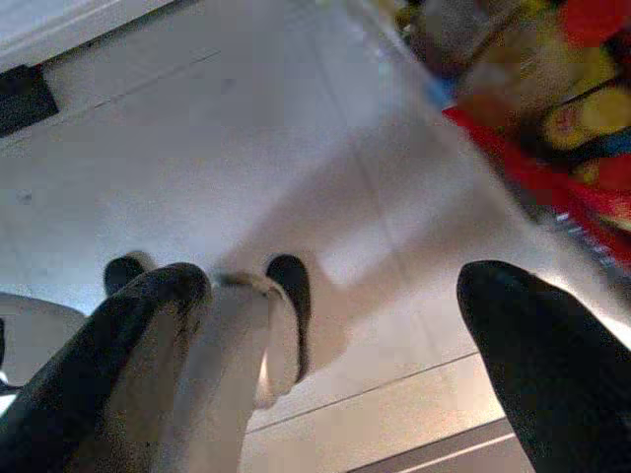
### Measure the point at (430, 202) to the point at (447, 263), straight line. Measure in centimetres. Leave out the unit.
9.6

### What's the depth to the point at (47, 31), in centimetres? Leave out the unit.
59.8

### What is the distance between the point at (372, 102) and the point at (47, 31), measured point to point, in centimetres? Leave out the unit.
49.9

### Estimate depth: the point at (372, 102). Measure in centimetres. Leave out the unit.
60.6

